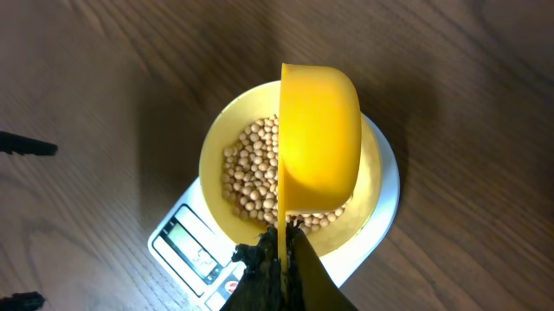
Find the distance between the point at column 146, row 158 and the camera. The point at column 146, row 158 has a depth from the camera of 289 millimeters.
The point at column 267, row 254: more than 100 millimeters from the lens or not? No.
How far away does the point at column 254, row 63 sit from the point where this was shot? The camera sees the point at column 254, row 63 at a depth of 283 millimeters.
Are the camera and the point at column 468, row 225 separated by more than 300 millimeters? No.
